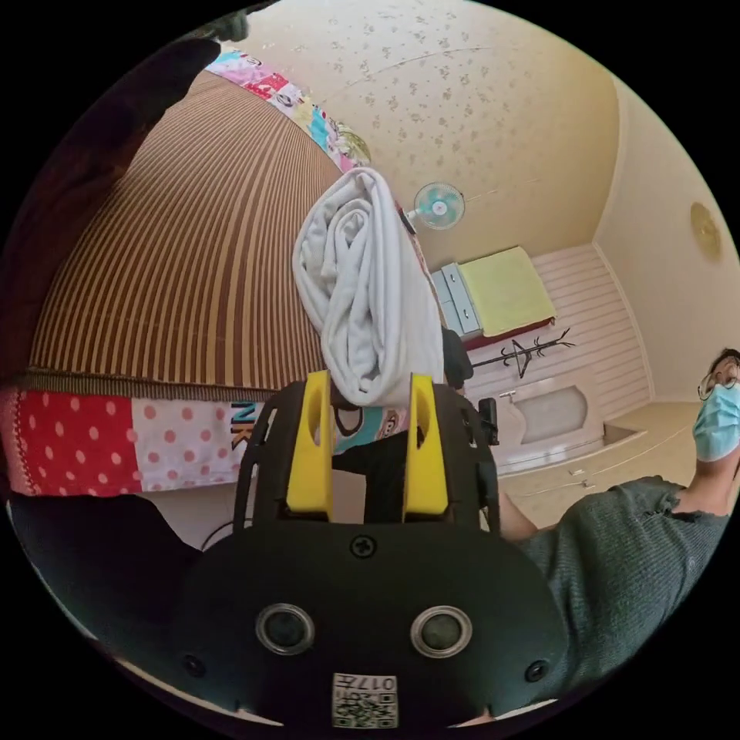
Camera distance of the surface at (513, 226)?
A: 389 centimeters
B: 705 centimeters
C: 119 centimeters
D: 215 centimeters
D

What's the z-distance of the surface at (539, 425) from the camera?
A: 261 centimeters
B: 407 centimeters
A

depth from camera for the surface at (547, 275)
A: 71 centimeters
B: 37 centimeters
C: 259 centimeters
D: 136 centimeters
C

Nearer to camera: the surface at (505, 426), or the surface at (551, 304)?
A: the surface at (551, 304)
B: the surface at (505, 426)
A

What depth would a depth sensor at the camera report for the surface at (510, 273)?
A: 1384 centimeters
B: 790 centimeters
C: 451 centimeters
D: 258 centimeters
D

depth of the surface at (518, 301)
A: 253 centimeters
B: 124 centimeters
A

